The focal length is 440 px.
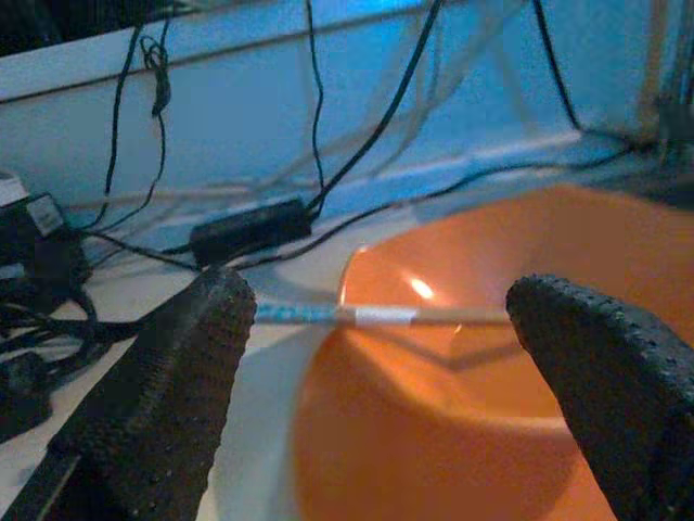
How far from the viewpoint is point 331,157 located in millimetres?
496

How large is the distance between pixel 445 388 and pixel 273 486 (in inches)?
3.90

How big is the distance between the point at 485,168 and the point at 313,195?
0.664ft

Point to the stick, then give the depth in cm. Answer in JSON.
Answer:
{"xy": [380, 316], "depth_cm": 22.0}

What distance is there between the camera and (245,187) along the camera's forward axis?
50.4 centimetres

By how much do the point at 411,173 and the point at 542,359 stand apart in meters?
0.44

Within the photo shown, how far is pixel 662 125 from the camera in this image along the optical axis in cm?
45.1

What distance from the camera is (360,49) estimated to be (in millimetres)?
438

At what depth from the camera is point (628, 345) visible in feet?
0.21

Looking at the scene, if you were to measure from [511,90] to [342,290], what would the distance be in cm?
35.7

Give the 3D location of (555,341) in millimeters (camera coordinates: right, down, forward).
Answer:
(41, 15, 87)

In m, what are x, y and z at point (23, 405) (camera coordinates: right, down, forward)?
(-0.218, 0.093, 0.291)

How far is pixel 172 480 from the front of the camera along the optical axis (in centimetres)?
6.5

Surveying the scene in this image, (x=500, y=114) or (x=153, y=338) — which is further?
(x=500, y=114)

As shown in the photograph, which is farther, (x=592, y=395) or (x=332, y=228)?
(x=332, y=228)

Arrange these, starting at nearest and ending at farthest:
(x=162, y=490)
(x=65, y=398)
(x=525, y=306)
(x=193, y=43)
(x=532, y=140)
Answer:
(x=162, y=490) < (x=525, y=306) < (x=65, y=398) < (x=193, y=43) < (x=532, y=140)

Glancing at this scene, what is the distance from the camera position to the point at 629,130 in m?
0.49

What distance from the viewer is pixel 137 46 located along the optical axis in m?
0.41
